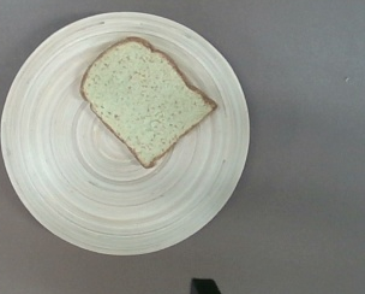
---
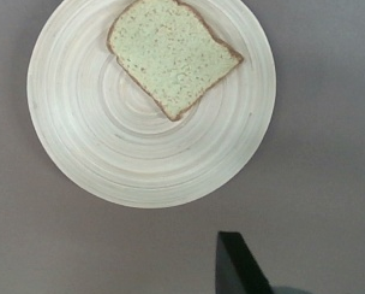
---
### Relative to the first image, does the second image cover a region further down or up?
down

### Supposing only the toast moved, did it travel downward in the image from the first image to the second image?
no

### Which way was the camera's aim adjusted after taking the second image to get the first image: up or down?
up

